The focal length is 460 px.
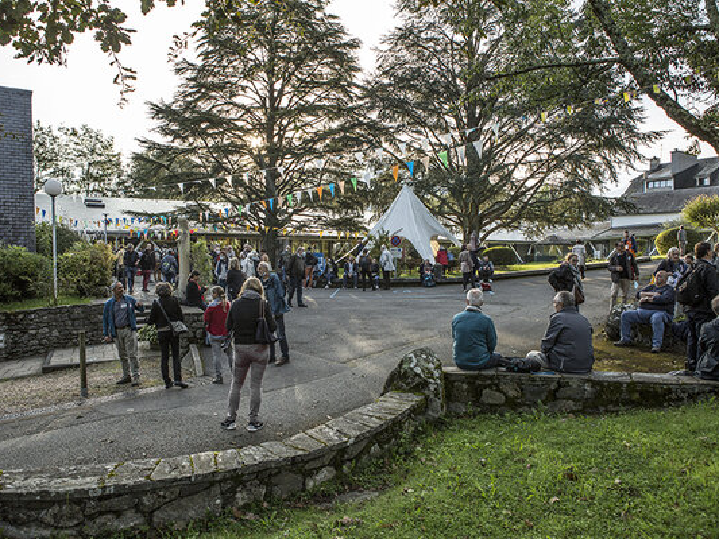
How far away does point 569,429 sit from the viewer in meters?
4.47

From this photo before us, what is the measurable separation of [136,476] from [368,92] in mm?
23984

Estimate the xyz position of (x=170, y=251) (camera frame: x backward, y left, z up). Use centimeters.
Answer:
(-1702, 700, 68)

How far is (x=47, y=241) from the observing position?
1618 cm

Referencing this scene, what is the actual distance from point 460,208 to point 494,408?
890 inches

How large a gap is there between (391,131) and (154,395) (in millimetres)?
21048

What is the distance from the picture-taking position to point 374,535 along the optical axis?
313cm

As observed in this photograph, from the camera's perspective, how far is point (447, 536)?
303 centimetres

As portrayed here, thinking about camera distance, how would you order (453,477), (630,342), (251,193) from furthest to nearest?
(251,193)
(630,342)
(453,477)

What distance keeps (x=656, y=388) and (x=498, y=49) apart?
22298 mm

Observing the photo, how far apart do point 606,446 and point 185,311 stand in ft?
30.5

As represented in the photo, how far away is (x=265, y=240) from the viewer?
86.9 feet

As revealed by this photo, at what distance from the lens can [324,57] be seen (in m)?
23.8

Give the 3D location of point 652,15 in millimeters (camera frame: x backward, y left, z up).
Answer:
(-10104, -6368, 5535)

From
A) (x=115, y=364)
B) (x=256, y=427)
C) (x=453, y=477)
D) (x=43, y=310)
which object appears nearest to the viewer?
(x=453, y=477)

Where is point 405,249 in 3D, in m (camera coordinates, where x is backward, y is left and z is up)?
(-23.85, -2.37, 1.01)

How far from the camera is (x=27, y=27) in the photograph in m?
3.34

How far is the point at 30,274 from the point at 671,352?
15118 millimetres

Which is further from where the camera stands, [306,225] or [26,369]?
[306,225]

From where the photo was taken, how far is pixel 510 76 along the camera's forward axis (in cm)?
1044

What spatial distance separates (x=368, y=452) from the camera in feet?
14.3

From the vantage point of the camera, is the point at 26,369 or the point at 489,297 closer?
the point at 26,369

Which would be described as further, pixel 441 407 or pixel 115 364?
pixel 115 364
